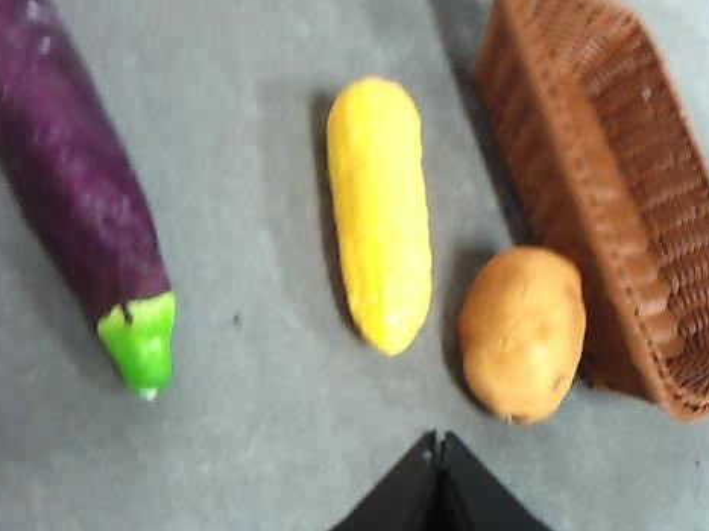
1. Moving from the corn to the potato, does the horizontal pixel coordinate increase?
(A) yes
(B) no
(A) yes
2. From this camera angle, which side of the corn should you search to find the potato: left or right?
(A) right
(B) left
(A) right
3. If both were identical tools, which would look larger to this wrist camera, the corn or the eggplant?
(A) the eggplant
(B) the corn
(A) the eggplant
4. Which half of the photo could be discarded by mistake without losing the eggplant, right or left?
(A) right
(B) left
(A) right
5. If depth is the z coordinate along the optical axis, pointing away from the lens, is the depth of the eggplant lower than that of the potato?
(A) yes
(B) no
(A) yes
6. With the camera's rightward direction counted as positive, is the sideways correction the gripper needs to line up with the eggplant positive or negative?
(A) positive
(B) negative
(B) negative
